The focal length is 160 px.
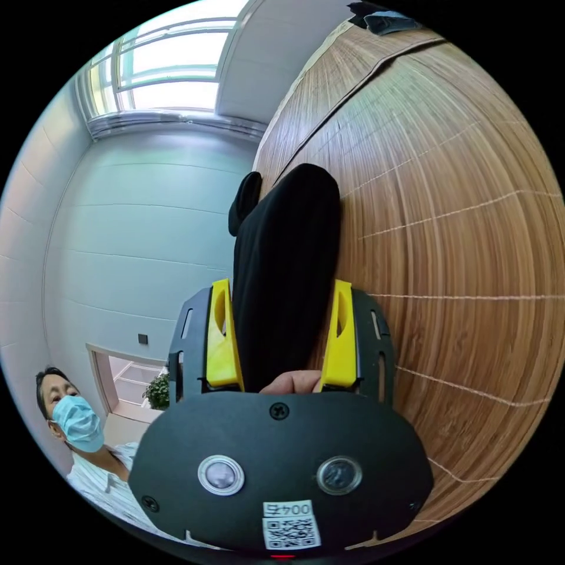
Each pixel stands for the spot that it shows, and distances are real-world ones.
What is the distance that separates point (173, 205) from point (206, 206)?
369 millimetres

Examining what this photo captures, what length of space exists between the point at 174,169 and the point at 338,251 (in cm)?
221.9

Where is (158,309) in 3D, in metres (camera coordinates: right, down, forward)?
(-1.302, 0.235, 1.398)

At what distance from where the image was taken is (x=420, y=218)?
0.102 meters

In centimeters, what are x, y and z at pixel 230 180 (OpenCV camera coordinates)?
(-63.8, -126.6, 165.8)

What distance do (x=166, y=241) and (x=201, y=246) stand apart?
1.273 ft

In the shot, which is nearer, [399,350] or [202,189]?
[399,350]

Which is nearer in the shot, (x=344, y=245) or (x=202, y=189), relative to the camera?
(x=344, y=245)

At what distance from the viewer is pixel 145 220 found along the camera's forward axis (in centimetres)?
129.6

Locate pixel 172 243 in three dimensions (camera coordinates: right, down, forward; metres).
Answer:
(-1.156, -0.453, 1.446)

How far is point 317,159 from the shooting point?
0.260 m

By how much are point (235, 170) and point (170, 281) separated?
4.925ft

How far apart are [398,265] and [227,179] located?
6.947ft

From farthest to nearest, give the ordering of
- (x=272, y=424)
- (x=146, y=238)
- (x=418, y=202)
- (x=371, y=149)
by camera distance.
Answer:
1. (x=146, y=238)
2. (x=371, y=149)
3. (x=418, y=202)
4. (x=272, y=424)

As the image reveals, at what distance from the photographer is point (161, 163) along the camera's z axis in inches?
50.68

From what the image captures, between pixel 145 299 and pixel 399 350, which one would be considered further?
pixel 145 299

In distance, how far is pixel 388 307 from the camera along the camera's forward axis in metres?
0.129

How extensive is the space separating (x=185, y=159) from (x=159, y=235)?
100.0 centimetres

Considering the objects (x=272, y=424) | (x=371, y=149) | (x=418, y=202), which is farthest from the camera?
(x=371, y=149)

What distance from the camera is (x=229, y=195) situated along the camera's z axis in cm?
166.9

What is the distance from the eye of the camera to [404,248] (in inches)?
4.64

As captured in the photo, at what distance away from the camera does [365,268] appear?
0.158 metres

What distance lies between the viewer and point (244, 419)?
42 millimetres
